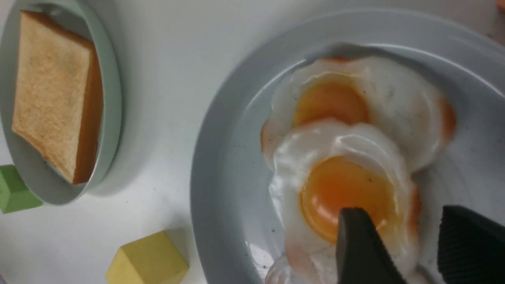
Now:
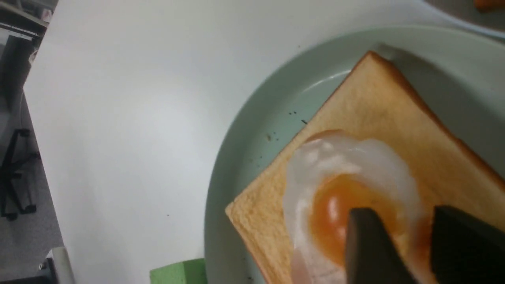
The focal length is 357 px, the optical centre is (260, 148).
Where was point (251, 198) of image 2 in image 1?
[17, 113]
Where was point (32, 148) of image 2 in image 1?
out of view
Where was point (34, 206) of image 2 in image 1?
out of view
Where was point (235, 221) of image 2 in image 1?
[17, 131]
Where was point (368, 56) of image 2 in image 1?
[21, 11]
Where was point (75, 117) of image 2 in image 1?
out of view
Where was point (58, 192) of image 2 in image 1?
out of view
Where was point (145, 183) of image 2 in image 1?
out of view
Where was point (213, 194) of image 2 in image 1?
[6, 126]
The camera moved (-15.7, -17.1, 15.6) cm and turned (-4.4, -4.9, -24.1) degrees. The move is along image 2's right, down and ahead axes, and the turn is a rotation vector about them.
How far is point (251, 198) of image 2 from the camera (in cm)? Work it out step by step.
Match in image 1: (17, 113)
Lens distortion: small
Corrected for the turn = (17, 113) rotated by (4.4, 4.9, 24.1) degrees = (93, 1)
Disparity in y = 1 - 198 = -197 px
Pixels from centre = 1 - 148 = -147 px
Depth = (focal length * move down - pixels from centre * move ahead) / disparity = (357 * (-17.1) - (-147) * 15.6) / (-197) = (-6104.7 - (-2293.2)) / (-197) = -3811.5 / (-197) = 19.3 cm
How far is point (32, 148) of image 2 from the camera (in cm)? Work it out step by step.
Match in image 1: out of view, so can't triangulate
Depth ~ 231.7 cm
